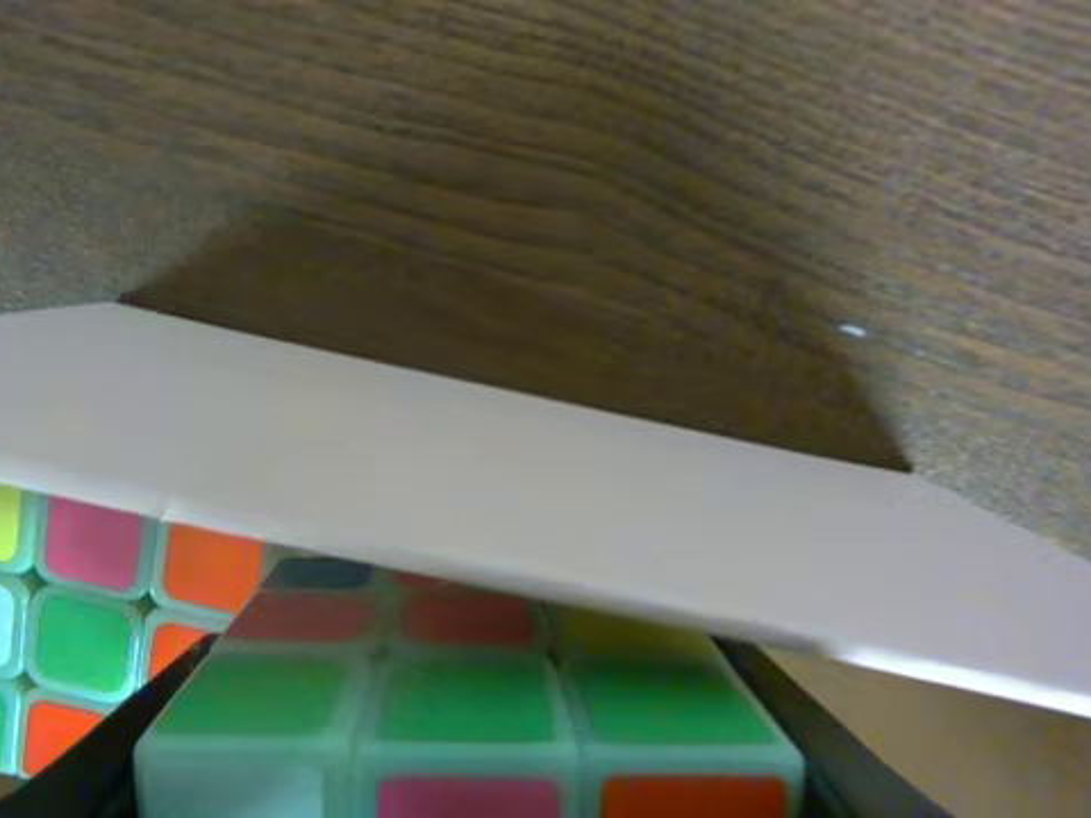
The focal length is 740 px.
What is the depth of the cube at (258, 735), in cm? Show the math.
True size ≈ 1.7 cm
Opposite edges: (144, 735), (351, 735)
Size in the image = 351 - 144 = 207 px
Depth = focal length × true size / size in the image = 740 × 1.7 / 207 = 6.1 cm
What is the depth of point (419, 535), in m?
0.07
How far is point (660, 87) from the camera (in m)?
0.15
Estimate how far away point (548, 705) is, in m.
0.07
